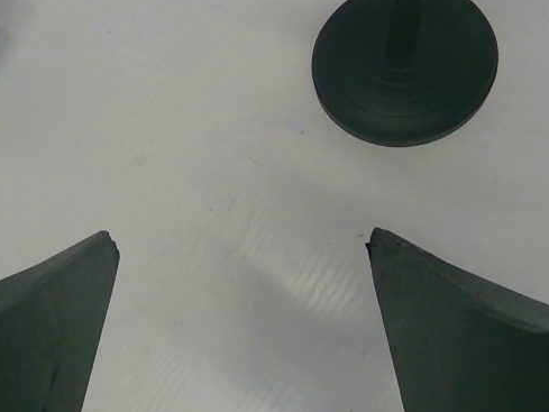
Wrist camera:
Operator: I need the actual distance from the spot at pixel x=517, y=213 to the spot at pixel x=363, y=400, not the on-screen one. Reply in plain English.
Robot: Estimated: 13.6cm.
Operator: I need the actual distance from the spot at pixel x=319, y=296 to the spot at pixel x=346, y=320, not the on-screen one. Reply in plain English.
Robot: Estimated: 2.0cm.
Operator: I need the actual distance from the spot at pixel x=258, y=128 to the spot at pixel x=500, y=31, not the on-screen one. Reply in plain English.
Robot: Estimated: 16.6cm.
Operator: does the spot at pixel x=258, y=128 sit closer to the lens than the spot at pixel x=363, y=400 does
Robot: No.
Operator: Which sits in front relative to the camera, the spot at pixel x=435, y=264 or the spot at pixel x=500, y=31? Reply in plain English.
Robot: Going with the spot at pixel x=435, y=264.
